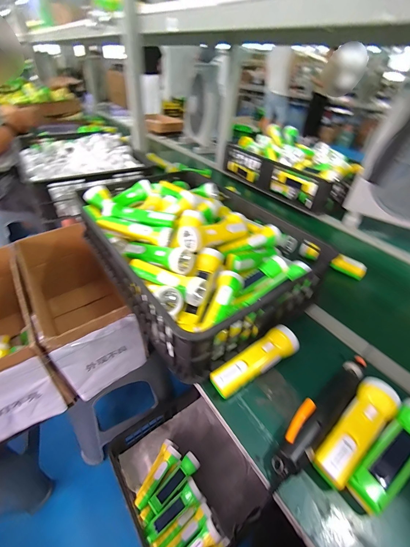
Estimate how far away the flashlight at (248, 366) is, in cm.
45.3
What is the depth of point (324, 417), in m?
0.382
